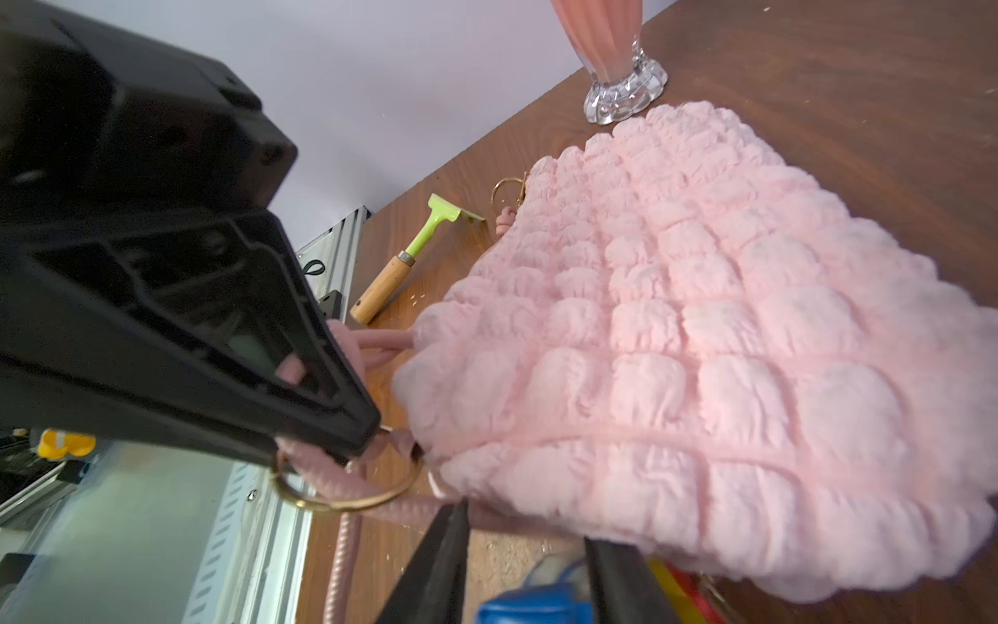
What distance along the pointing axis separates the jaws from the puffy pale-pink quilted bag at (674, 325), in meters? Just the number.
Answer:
0.028
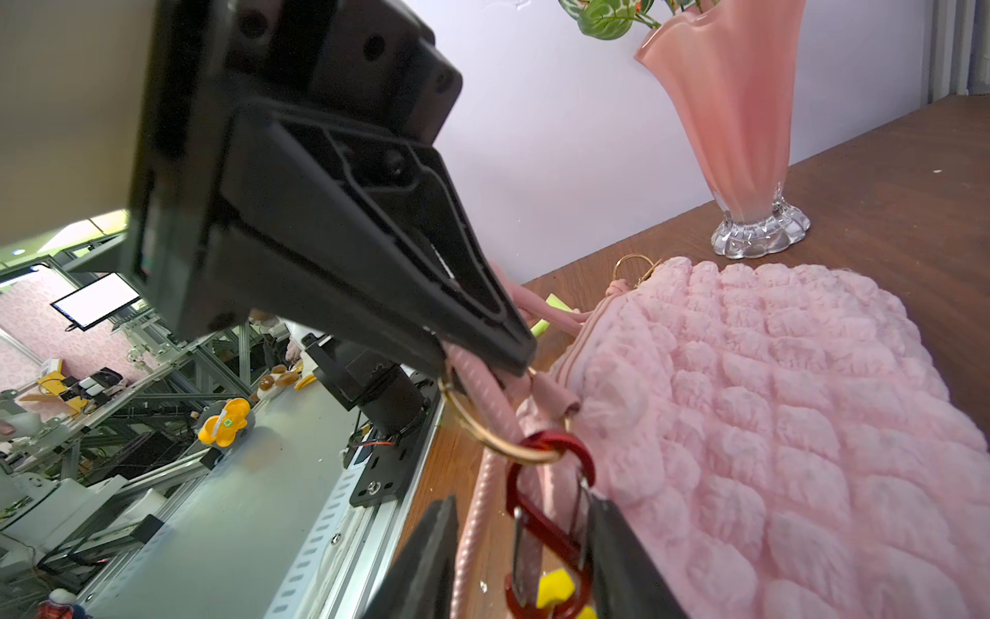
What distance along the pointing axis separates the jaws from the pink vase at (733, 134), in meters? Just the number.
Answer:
0.321
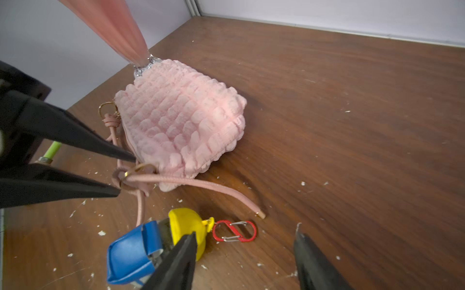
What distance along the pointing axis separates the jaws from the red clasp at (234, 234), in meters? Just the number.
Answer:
0.071
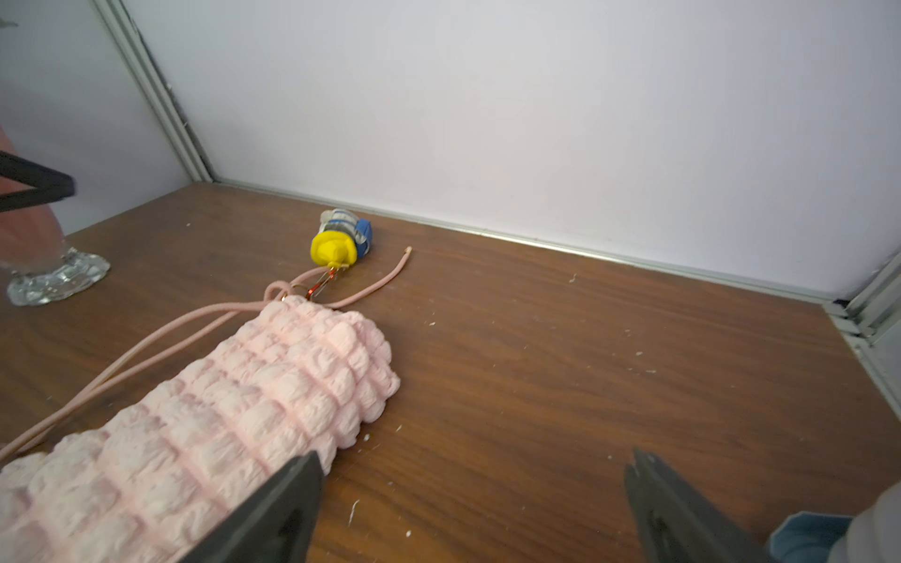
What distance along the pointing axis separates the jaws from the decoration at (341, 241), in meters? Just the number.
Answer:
0.362
